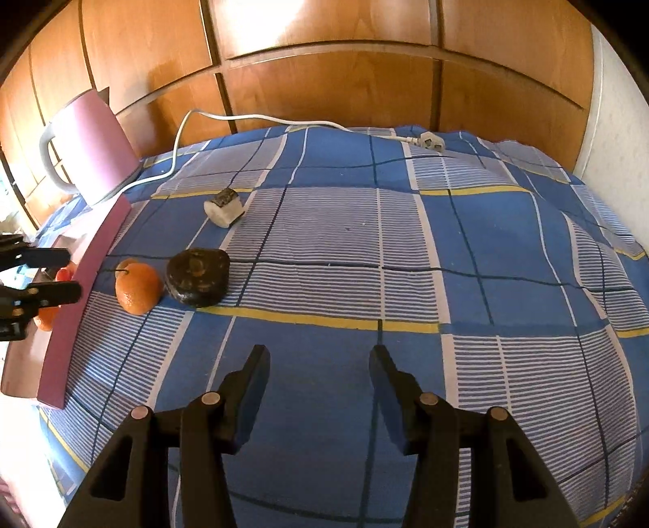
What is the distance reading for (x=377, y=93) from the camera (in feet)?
1.076

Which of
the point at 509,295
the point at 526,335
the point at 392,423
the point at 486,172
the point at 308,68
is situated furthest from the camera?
the point at 308,68

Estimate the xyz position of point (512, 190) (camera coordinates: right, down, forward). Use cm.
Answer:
(19.7, -9.4, 18.4)

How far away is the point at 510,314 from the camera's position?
0.135 meters

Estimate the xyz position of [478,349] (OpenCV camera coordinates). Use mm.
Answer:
(96, 39, 124)

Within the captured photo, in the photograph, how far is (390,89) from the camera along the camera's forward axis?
0.317m

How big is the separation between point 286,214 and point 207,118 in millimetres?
374

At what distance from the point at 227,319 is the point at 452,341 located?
0.465 feet

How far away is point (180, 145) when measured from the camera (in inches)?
17.17

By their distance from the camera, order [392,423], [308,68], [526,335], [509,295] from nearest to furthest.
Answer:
[392,423], [526,335], [509,295], [308,68]

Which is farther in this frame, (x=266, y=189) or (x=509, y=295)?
(x=266, y=189)

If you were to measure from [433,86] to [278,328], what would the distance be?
44.9 centimetres

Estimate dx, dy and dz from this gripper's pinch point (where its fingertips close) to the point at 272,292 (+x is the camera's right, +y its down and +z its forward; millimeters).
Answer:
(-33, -30, 38)

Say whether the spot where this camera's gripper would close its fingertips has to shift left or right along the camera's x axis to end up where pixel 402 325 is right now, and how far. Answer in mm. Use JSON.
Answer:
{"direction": "right", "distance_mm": 49}

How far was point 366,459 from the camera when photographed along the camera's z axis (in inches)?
3.77

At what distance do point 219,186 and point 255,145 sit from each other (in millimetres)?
123

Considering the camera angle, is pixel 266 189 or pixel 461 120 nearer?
pixel 266 189

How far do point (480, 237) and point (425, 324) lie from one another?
110 mm

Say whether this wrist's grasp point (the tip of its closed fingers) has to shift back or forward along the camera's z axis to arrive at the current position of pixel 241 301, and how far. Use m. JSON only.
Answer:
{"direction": "forward", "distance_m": 0.035}

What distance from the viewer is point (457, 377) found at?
116 mm

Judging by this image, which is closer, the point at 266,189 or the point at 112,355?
the point at 112,355

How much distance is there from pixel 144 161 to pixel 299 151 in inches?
15.46

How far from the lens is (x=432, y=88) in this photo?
11.68 inches

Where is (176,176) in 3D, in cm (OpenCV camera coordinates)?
(-22.5, -16.8, 32.0)

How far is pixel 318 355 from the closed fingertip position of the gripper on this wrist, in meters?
0.007

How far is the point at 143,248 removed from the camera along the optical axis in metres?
0.215

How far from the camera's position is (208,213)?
0.700ft
